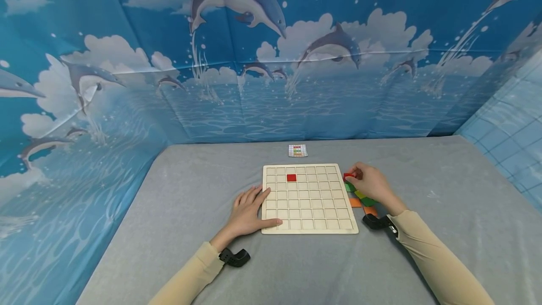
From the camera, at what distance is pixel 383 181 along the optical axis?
0.450 metres

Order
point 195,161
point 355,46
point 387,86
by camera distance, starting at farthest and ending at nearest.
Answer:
point 195,161 > point 387,86 > point 355,46

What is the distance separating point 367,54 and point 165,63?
0.470 m

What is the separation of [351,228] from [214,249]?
30.7cm

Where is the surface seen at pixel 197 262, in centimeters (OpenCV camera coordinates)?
(-12.9, 24.1, 39.6)

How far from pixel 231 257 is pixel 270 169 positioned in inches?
10.94

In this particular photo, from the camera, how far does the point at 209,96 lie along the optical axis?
56.1cm

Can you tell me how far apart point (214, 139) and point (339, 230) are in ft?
1.609

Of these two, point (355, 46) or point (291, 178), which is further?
point (291, 178)

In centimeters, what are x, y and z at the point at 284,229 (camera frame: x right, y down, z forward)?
(4.9, 20.4, 48.0)

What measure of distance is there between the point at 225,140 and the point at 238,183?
0.198 meters

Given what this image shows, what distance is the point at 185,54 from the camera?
0.456 m

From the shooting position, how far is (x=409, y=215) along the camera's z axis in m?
0.389

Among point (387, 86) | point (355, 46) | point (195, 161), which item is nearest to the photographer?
point (355, 46)

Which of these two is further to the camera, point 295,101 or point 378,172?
point 295,101

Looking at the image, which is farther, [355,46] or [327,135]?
[327,135]

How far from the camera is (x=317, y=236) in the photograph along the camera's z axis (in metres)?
0.464

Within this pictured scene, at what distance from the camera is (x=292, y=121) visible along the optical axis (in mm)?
623

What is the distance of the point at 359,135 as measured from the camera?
678 mm

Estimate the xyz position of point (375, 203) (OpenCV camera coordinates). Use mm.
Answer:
(279, 142, 502)

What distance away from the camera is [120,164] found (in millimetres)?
540

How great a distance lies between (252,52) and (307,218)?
45.4 centimetres

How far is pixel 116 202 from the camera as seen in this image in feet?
1.777
